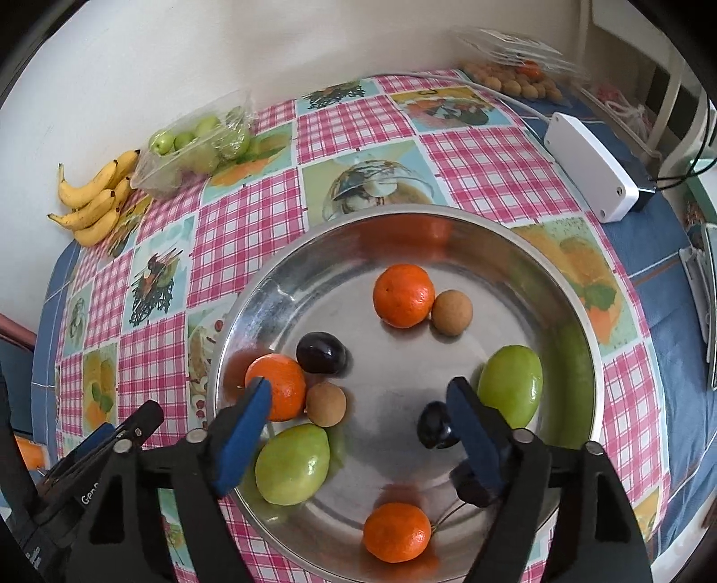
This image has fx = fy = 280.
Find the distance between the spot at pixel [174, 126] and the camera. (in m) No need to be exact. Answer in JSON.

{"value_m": 0.27}

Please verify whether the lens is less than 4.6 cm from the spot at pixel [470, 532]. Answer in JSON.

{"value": false}

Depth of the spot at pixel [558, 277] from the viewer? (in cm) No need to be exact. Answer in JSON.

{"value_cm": 13}

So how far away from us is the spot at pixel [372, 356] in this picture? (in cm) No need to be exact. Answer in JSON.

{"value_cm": 17}

